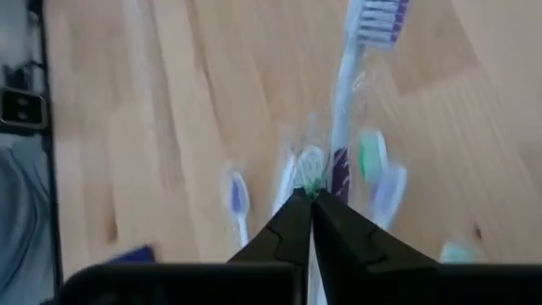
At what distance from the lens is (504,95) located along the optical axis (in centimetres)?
16.7

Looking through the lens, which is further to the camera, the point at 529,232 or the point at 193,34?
the point at 193,34

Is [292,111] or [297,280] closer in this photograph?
[297,280]

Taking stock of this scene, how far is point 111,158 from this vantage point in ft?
1.039

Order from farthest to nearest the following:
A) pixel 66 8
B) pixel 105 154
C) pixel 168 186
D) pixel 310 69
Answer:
pixel 66 8 → pixel 105 154 → pixel 168 186 → pixel 310 69

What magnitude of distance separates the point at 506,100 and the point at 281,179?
146 mm

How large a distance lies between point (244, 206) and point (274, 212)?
1.02 inches

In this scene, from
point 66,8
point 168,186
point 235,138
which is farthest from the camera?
point 66,8

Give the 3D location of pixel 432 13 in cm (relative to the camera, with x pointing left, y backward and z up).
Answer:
(-10.4, -19.0, 8.9)

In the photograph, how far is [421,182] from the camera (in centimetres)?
18.2

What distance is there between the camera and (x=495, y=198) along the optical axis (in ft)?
0.536

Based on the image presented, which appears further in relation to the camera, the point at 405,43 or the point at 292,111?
the point at 292,111

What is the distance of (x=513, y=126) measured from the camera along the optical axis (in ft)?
0.536

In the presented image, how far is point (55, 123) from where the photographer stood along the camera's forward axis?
1.224 ft

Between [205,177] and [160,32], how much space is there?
0.532 feet

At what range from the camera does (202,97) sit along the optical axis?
10.64 inches

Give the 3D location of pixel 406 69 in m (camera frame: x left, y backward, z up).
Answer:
(-0.088, -0.194, 0.054)

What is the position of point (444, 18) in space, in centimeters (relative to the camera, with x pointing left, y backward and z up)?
(-11.0, -18.6, 8.5)

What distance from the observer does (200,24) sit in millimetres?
283

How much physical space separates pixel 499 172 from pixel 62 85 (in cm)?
45.0

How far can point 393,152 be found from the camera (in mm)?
191

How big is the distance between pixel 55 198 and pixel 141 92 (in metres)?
0.167

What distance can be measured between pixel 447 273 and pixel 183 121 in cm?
26.5
